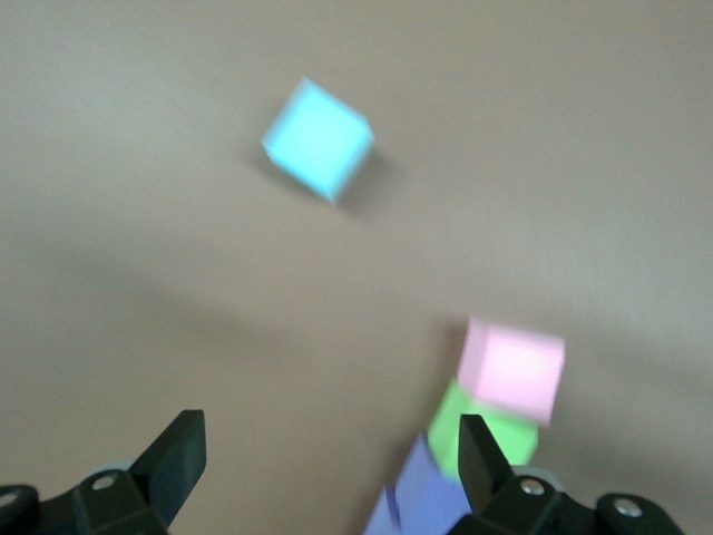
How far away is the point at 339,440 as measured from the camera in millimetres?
404

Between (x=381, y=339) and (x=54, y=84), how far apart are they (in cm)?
37.1

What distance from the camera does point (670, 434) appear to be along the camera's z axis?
0.412 m

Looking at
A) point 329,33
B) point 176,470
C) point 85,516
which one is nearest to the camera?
point 85,516

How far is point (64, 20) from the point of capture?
1.239ft

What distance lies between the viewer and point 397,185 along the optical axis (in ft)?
1.289

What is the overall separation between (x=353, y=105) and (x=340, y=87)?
2.0 centimetres

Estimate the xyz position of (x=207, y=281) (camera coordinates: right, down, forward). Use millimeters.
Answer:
(-139, 8, 393)

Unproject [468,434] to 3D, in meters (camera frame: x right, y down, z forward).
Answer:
(0.034, 0.051, 0.136)

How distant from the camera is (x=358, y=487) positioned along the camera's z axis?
0.407m

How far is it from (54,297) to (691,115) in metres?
0.608

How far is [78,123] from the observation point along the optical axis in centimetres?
38.2

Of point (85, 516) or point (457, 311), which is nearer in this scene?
point (85, 516)

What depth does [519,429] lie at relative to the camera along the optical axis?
0.349 meters

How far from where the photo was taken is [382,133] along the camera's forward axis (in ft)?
1.280

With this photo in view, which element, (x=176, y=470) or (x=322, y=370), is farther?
(x=322, y=370)

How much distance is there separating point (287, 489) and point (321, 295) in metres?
0.186
